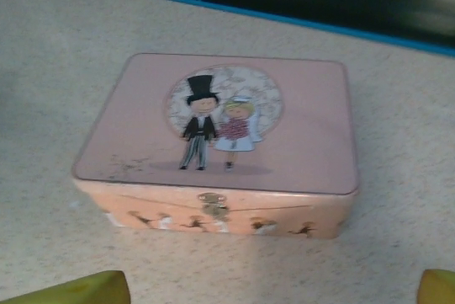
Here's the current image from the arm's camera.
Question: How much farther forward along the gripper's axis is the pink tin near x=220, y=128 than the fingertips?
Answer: Around 21.9 cm forward.

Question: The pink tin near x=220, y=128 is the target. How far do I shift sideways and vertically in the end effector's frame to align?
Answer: Shift 4.6 cm left and 3.2 cm down.

